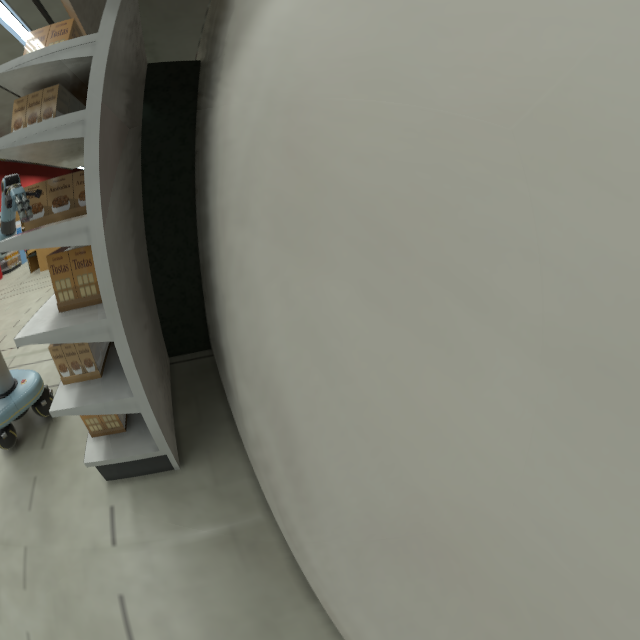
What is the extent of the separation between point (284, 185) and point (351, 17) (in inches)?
6.26

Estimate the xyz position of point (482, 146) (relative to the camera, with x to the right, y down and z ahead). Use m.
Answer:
(0.057, -0.061, 0.075)

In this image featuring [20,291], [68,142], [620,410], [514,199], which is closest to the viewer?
[620,410]

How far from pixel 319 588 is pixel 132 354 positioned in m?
0.885

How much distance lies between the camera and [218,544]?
74.6cm

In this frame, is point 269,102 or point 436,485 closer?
point 436,485

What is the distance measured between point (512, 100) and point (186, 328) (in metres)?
1.948

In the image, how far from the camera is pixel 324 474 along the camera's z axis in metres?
0.277

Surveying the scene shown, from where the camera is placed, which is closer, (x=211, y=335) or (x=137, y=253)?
(x=137, y=253)

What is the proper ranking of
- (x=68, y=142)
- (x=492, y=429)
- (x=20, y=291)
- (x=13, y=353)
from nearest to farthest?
(x=492, y=429) < (x=68, y=142) < (x=13, y=353) < (x=20, y=291)

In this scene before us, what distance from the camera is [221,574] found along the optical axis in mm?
640

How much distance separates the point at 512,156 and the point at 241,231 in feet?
1.356

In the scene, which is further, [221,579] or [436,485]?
[221,579]

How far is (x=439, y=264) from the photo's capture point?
0.353ft

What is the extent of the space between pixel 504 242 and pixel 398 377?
8.9cm

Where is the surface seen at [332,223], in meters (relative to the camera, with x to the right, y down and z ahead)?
(0.008, -0.063, 0.177)

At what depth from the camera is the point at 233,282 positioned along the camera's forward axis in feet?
1.841

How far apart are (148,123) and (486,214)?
1.787 m

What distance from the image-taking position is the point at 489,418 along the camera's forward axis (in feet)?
0.308

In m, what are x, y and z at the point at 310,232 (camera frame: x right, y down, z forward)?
(-0.007, -0.066, 0.207)

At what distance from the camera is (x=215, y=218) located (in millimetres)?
708

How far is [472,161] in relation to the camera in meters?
0.081

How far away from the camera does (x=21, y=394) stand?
865 millimetres
